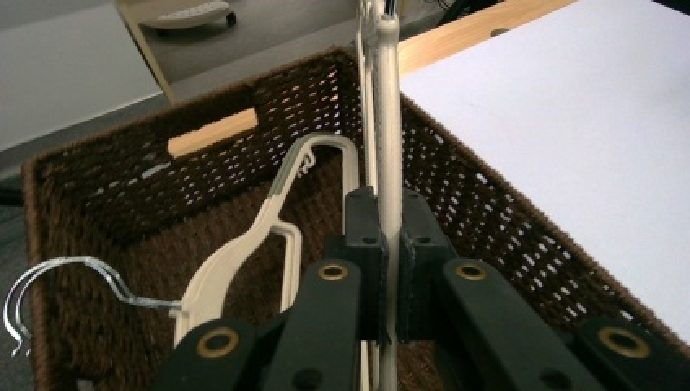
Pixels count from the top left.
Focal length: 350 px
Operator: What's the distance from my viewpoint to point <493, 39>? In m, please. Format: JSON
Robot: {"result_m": 0.535}
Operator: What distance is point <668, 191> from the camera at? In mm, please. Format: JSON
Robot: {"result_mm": 361}
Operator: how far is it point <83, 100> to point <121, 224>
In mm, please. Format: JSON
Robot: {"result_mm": 1188}
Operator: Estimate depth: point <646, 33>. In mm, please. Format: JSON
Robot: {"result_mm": 533}
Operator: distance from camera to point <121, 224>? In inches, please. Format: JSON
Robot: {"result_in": 12.4}
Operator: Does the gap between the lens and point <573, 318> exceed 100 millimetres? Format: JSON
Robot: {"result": true}
